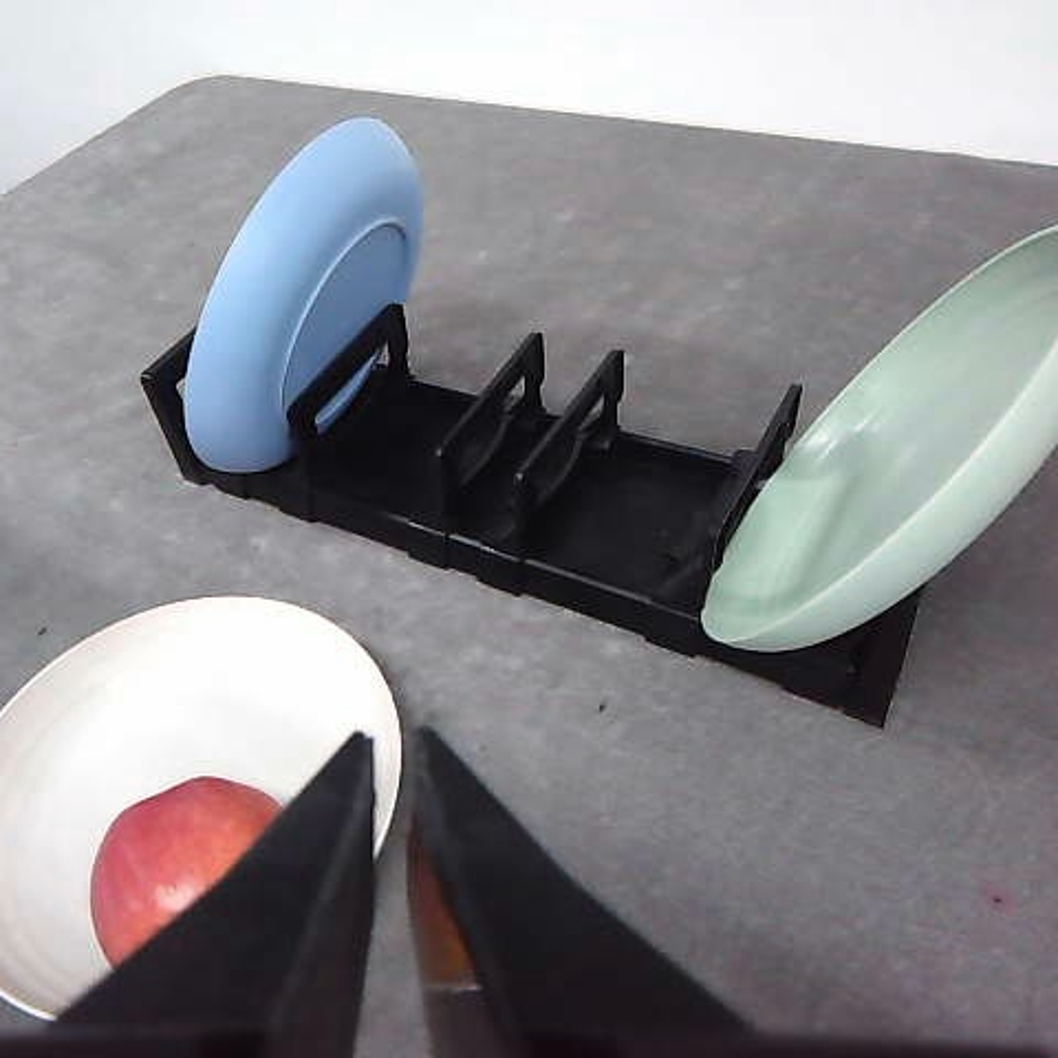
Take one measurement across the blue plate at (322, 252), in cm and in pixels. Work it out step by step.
Actual span ≈ 18.4 cm
Opposite edges: (191, 442), (406, 148)
Span in the image = √((406 − 191)² + (442 − 148)²) = 364 px
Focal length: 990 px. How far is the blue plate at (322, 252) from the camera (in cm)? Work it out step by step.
Distance from the camera = focal length × actual span ÷ span in the image = 990 × 18.4 ÷ 364 = 50.0 cm
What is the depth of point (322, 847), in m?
0.08
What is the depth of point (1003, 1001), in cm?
33.6
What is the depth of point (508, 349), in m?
0.64
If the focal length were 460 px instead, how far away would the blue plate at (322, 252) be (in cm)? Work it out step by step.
Distance from the camera = focal length × actual span ÷ span in the image = 460 × 18.4 ÷ 364 = 23.3 cm
